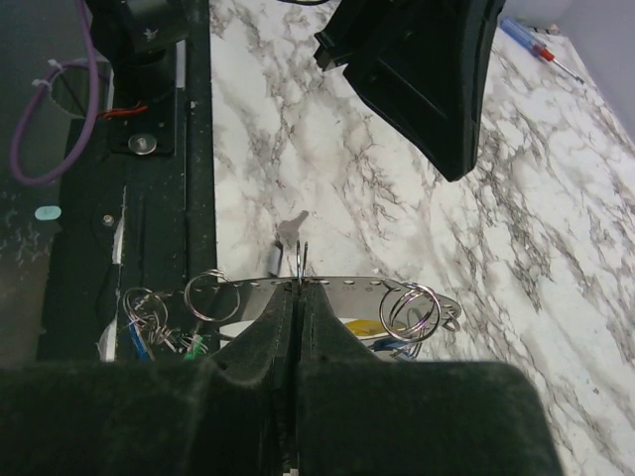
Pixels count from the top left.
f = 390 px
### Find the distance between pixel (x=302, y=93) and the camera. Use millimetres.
544 millimetres

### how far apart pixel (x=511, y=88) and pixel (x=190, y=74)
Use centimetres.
52.3 centimetres

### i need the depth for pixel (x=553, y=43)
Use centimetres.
76.3 centimetres

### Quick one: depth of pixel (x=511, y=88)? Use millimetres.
661 millimetres

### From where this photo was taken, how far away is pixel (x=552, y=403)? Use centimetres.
42.4 centimetres

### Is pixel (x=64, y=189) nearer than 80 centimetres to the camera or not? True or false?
True

